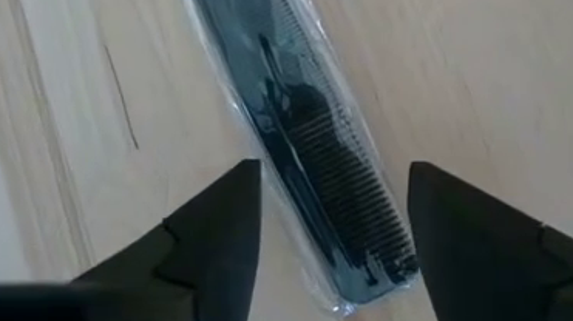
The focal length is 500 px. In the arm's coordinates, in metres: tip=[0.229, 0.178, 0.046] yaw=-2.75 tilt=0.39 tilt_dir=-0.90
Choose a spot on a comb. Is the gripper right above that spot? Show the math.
Comb: at (297, 113)
Going straight down, the gripper lands at: (344, 155)
Offset right in the image: about -0.016 m
Offset up in the image: about 0.014 m
Image right, in the arm's axes = (cos(yaw), sin(yaw)) = (cos(-2.75), sin(-2.75)) = (-0.924, -0.382)
Image up, in the arm's axes = (-sin(yaw), cos(yaw)) = (0.382, -0.924)
Move = offset right * image right + offset up * image up = -0.016 * (-0.924, -0.382) + 0.014 * (0.382, -0.924) = (0.020, -0.007) m
Goal = tip + move = (0.229, 0.178) + (0.020, -0.007) = (0.249, 0.171) m
Distance to move = sqrt(0.020^2 + (-0.007)^2) = 0.021 m
Lined up (within 0.02 m)? 0.021 >= 0.02, so no
